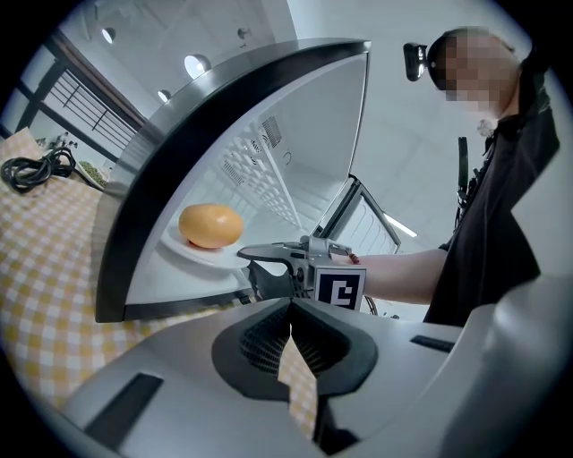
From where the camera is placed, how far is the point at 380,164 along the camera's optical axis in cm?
257.4

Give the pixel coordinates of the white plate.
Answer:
(193,254)

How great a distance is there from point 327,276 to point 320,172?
0.429m

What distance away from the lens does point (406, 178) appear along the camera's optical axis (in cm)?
239.8

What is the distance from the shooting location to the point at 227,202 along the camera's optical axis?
1.163ft

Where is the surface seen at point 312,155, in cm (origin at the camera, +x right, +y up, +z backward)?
(7.9, 25.0, -41.0)

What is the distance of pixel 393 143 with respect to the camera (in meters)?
2.003

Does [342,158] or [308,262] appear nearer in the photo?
[308,262]

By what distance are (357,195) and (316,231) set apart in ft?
0.634

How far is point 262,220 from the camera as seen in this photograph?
46.1 centimetres

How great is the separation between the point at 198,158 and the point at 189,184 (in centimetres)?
1.6

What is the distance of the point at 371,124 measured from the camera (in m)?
1.986

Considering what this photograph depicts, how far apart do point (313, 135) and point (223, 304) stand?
1.496 feet

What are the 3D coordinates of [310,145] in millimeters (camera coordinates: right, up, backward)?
(66, 265, -376)

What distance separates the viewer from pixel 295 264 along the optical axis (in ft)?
0.650

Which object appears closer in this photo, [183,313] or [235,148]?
[183,313]

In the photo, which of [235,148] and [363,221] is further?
[363,221]

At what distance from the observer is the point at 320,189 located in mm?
448
